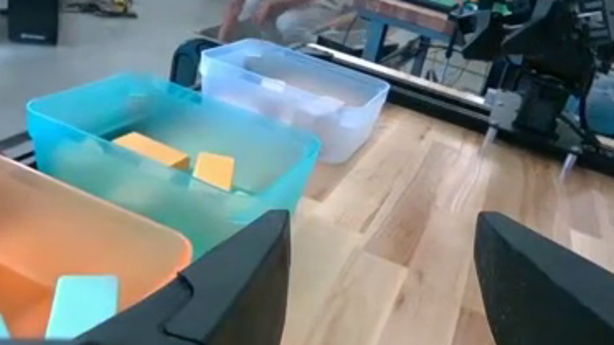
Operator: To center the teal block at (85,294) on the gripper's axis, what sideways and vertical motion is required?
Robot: It needs 0.140 meters to the left and 0.106 meters down.
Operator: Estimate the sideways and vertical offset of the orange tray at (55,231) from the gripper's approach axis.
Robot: The sideways and vertical offset from the gripper's axis to the orange tray at (55,231) is 0.174 meters to the left and 0.093 meters down.
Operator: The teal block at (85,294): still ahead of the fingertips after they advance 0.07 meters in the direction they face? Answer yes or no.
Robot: Yes.
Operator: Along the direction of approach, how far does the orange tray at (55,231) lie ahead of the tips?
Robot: 0.168 meters in the pointing direction.
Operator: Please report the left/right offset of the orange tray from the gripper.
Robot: Roughly 0.174 meters to the left for the orange tray.
